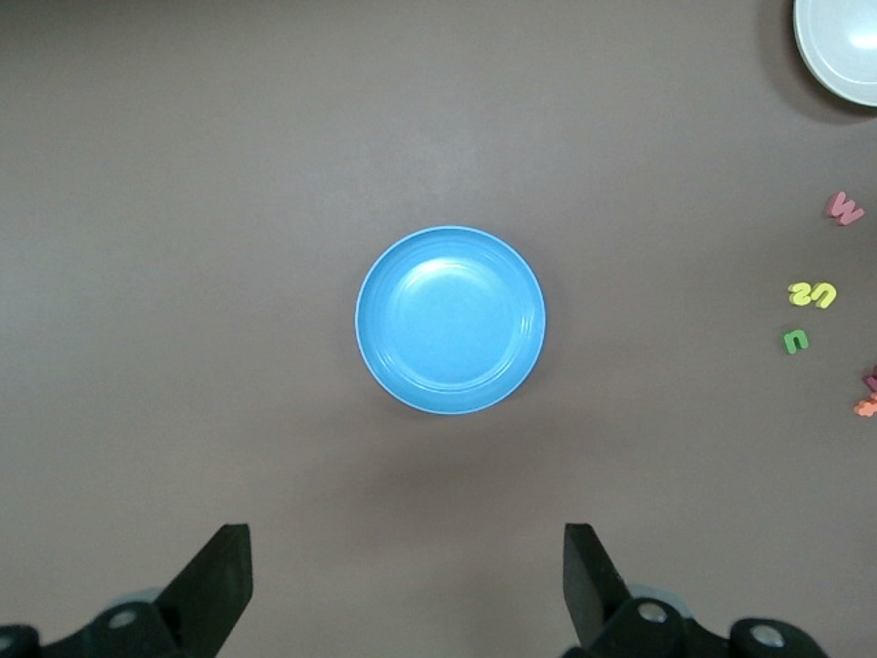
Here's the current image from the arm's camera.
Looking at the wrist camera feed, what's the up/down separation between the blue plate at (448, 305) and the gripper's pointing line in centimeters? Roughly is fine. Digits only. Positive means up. 6
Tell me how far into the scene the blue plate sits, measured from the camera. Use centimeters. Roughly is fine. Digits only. 57
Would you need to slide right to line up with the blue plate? Yes
